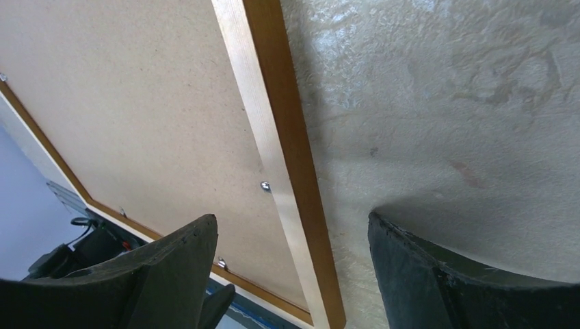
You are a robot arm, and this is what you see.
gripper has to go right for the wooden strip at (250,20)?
no
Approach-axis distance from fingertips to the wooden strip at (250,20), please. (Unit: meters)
0.026 meters
